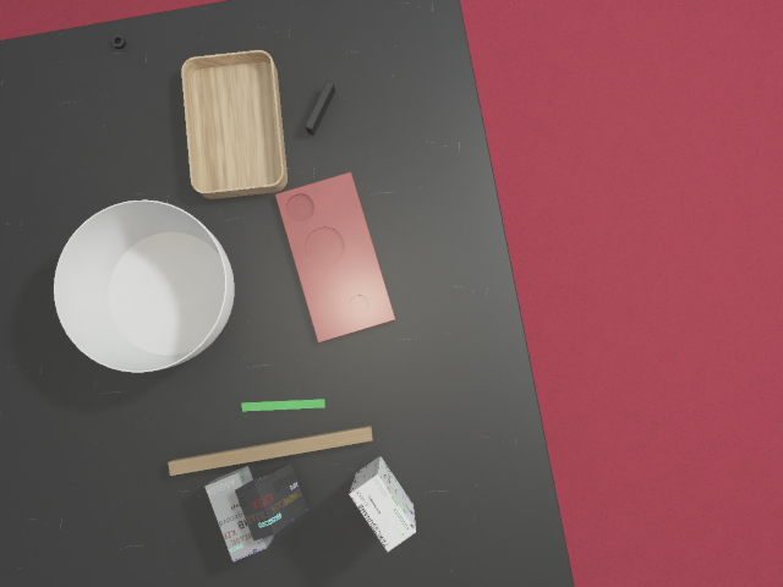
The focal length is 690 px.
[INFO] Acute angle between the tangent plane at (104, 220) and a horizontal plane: 86°
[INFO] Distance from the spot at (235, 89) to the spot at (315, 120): 0.13 m
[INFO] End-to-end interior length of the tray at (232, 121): 0.18 m
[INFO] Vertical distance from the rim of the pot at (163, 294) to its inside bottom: 0.11 m
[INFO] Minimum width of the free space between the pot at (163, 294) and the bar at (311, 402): 0.09 m
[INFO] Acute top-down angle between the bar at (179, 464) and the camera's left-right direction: 10°
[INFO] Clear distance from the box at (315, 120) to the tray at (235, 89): 0.03 m
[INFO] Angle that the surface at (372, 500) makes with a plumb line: 90°
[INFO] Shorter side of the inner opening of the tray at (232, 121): 0.12 m
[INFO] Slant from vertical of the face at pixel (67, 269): 3°
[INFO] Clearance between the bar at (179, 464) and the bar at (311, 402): 0.03 m
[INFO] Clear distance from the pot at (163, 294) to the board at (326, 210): 0.08 m
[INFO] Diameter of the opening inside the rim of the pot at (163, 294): 0.20 m
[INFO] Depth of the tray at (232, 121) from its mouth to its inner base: 0.03 m
